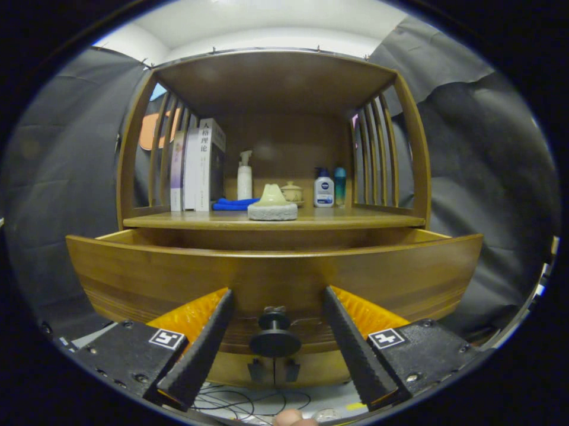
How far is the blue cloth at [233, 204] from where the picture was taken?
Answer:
Around 443 mm
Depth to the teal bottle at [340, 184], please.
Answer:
Around 577 mm
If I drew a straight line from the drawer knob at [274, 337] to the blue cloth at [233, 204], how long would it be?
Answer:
Around 380 mm
